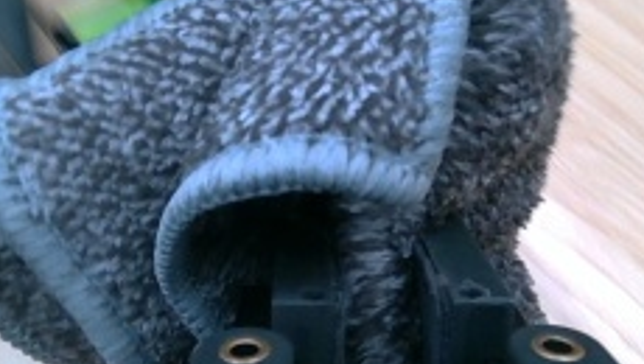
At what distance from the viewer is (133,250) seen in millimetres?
84

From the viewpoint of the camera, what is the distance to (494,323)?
2.87 inches

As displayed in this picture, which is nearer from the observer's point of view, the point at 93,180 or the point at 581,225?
the point at 93,180

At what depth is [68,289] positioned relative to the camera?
0.082 metres

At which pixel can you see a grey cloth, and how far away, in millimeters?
(284, 135), 76 millimeters

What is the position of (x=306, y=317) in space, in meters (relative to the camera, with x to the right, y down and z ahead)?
(-0.002, 0.016, 0.072)

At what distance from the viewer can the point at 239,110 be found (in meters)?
0.079

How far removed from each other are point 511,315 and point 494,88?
0.034 m

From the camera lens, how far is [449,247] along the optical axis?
8.4 cm

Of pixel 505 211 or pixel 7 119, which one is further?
pixel 505 211

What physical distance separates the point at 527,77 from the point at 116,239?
0.064 meters

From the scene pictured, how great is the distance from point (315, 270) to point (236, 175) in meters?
0.017

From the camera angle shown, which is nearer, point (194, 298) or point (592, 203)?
point (194, 298)

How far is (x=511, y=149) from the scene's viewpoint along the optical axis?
94 millimetres

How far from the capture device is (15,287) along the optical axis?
8.6cm

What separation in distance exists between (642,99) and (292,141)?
0.847 ft

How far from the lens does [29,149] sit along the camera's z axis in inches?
3.16

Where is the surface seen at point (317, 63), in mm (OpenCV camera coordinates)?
(-1, -15, 79)
